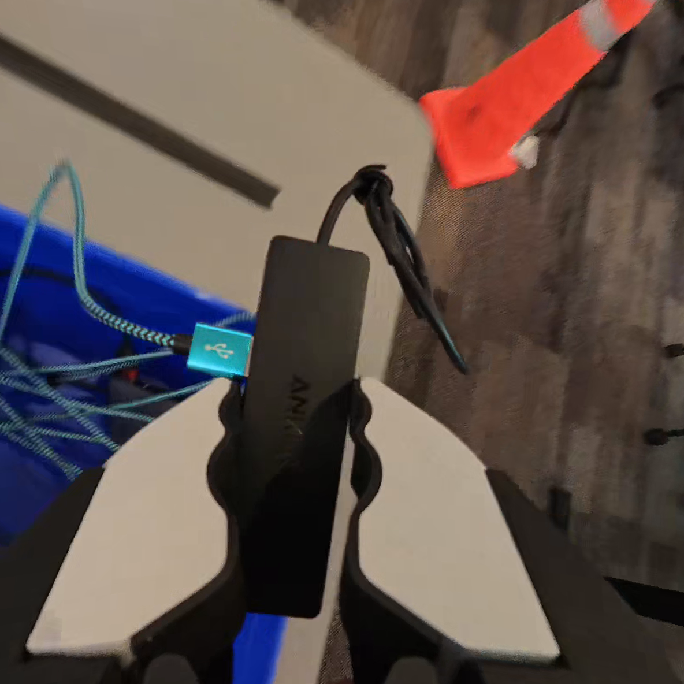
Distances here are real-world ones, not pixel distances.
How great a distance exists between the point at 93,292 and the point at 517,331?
1.556m

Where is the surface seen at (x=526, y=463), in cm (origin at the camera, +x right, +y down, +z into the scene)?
(58.1, 41.0, 151.1)

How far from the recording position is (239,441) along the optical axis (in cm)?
12.5

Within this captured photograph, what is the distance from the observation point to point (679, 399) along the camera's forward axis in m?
2.010

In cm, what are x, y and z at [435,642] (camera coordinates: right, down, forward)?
(1.3, 4.1, 5.9)

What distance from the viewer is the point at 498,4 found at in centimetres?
195.1

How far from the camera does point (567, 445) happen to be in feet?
5.316

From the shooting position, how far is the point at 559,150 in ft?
6.427

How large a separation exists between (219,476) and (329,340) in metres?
0.057

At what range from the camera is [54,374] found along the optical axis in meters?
0.266

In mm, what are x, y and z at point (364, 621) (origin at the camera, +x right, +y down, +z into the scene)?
(3, 44, 66)

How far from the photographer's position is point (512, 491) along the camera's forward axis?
3.46 inches

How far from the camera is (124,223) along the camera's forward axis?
33.1 centimetres

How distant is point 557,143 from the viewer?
1956 mm
